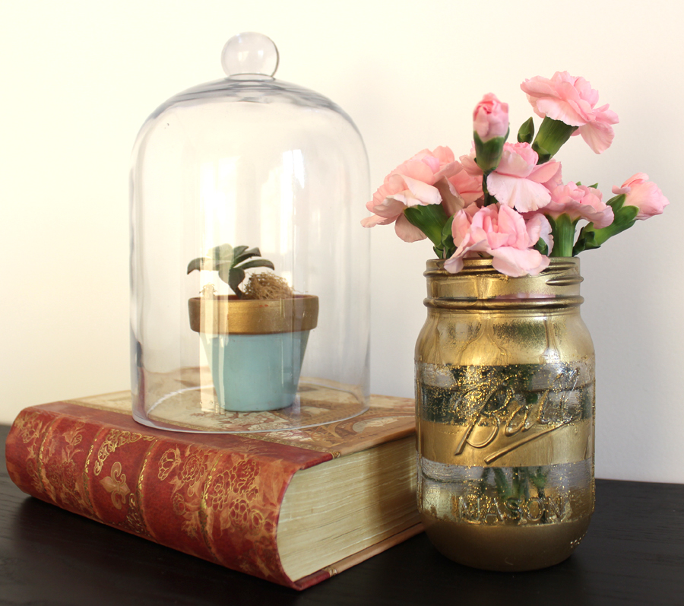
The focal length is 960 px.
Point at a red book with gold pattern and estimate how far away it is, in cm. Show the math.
Position in the image: (228, 483)
Edge pixels: (6, 455), (413, 504)
Size in the image = sqrt((413 - 6)^2 + (504 - 455)^2) = 410 px
True size: about 17.8 cm
Depth = focal length * true size / size in the image = 960 * 17.8 / 410 = 41.7 cm
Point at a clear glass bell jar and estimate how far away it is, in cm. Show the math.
Position in the image: (249, 255)
Edge pixels: (249, 33), (249, 431)
Size in the image = 431 - 33 = 398 px
True size: about 20.5 cm
Depth = focal length * true size / size in the image = 960 * 20.5 / 398 = 49.4 cm
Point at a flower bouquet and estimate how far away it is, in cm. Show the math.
Position in the image: (514, 185)
Edge pixels: (362, 222), (644, 174)
Size in the image = sqrt((644 - 362)^2 + (222 - 174)^2) = 286 px
True size: about 11.2 cm
Depth = focal length * true size / size in the image = 960 * 11.2 / 286 = 37.6 cm
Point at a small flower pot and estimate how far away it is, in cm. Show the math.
Position in the image: (254, 347)
Edge pixels: (233, 295), (276, 409)
Size in the image = sqrt((276 - 233)^2 + (409 - 295)^2) = 122 px
True size: about 6.1 cm
Depth = focal length * true size / size in the image = 960 * 6.1 / 122 = 48.0 cm
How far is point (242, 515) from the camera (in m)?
0.38
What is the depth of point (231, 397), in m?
0.48
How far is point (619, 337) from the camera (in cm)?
49.4
